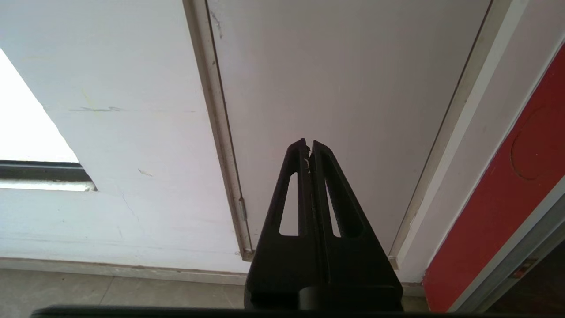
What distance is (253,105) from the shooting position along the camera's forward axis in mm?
659

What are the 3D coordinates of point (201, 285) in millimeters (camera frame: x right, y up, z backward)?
(-332, -501, -1148)

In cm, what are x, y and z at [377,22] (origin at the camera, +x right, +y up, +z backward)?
(17.4, 25.5, -52.6)

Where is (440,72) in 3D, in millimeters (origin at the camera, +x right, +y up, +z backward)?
(319, 180, -575)

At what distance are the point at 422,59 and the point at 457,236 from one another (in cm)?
51.1

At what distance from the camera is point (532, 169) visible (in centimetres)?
53.9

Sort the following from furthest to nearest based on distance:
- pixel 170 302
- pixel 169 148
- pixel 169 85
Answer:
1. pixel 170 302
2. pixel 169 148
3. pixel 169 85

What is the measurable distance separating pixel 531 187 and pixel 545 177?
35 millimetres

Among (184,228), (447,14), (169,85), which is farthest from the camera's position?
(184,228)

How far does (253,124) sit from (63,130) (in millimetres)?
477

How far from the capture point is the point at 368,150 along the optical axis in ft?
2.344

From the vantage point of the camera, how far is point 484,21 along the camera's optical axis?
20.18 inches

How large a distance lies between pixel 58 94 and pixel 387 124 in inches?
29.58

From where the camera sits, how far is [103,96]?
0.634 meters

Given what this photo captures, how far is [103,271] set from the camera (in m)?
1.162

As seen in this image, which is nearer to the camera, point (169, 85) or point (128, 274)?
point (169, 85)

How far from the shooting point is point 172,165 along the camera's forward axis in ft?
2.483

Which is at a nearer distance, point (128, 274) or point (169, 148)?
point (169, 148)

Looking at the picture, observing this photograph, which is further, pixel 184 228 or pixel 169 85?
pixel 184 228

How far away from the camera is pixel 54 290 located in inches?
44.87

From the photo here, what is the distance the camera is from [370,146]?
2.317ft

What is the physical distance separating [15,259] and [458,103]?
1.691m

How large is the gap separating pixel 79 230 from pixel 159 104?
68.6cm
